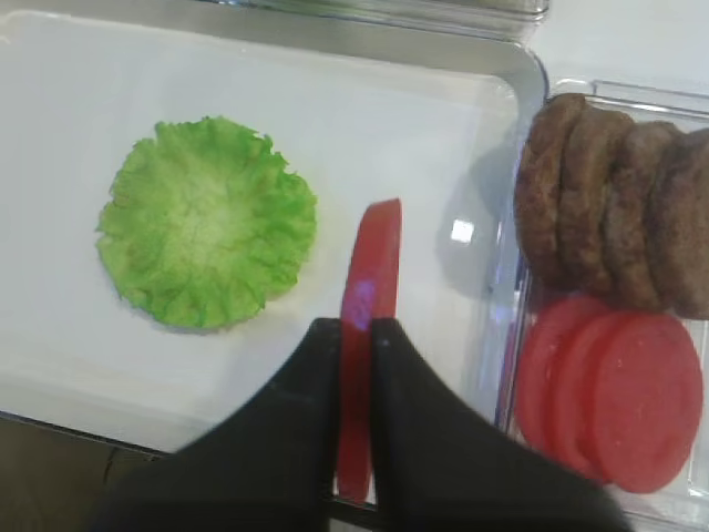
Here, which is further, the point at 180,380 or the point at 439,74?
the point at 439,74

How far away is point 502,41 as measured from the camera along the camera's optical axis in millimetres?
300

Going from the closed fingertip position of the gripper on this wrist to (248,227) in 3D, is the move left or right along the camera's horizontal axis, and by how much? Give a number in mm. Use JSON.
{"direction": "left", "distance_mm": 59}

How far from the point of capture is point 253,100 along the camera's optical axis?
330 millimetres

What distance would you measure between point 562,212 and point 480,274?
77 mm

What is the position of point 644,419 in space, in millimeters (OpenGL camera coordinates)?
(132, -79, -252)

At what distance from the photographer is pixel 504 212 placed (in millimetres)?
305

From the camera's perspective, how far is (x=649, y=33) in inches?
12.63

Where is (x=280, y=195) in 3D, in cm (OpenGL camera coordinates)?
(-4.2, 2.9, -29.6)

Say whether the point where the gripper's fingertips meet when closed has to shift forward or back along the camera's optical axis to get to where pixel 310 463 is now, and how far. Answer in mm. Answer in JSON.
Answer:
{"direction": "back", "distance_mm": 60}

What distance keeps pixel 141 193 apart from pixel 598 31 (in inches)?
11.09

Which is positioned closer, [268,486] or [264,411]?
[268,486]

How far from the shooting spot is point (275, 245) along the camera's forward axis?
294mm

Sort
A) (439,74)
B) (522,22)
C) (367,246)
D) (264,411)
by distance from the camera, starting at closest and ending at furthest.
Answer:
(264,411) → (367,246) → (522,22) → (439,74)

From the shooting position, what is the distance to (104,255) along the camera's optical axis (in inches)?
11.61

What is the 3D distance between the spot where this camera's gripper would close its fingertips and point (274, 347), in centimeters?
18.8

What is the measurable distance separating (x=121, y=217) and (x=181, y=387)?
3.91 inches

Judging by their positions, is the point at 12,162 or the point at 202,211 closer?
the point at 202,211

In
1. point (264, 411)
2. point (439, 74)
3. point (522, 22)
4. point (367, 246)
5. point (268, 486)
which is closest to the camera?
point (268, 486)

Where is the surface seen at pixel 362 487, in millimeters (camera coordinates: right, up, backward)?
(1, -55, -126)

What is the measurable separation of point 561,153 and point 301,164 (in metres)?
0.148

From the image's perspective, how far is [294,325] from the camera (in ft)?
0.995

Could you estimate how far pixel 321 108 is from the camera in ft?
1.070

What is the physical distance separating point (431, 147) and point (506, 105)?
5.0 centimetres

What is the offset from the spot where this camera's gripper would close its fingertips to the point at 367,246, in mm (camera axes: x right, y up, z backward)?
(3, 26, -3)

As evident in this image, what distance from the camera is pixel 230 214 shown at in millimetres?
299

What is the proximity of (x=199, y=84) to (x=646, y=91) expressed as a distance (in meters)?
0.251
